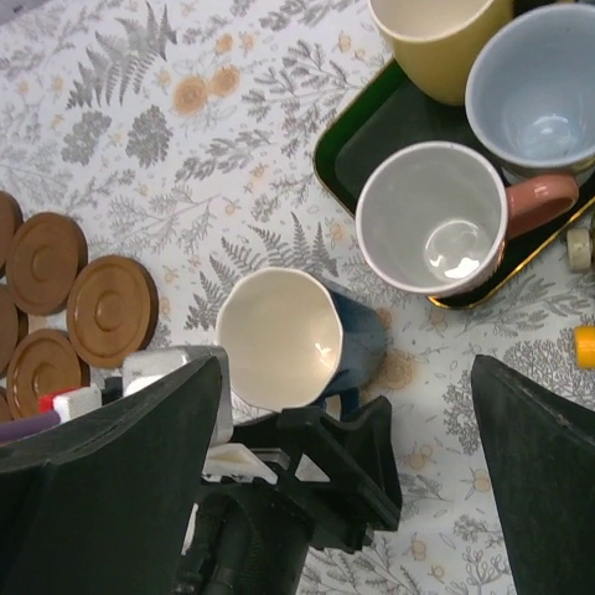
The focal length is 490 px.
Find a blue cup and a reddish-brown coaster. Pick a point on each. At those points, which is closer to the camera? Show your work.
Blue cup: pixel (301, 343), depth ≈ 30.1 cm
Reddish-brown coaster: pixel (47, 254), depth ≈ 50.5 cm
Compare the depths: 30.1 < 50.5
Closer to the camera: blue cup
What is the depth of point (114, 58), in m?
0.51
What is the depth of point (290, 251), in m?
0.41
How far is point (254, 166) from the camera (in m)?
0.43
